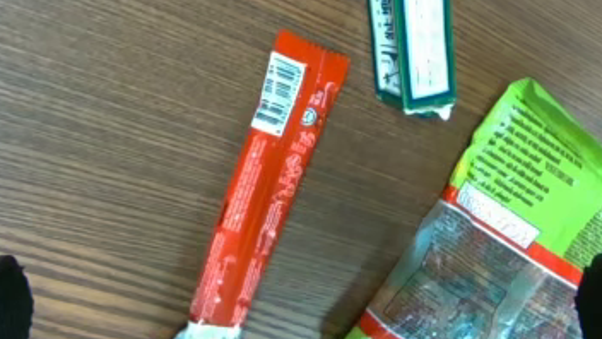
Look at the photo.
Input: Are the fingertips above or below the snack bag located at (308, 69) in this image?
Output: below
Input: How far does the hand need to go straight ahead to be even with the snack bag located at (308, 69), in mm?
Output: 146 mm
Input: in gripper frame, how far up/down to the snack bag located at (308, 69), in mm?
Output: down by 25 mm
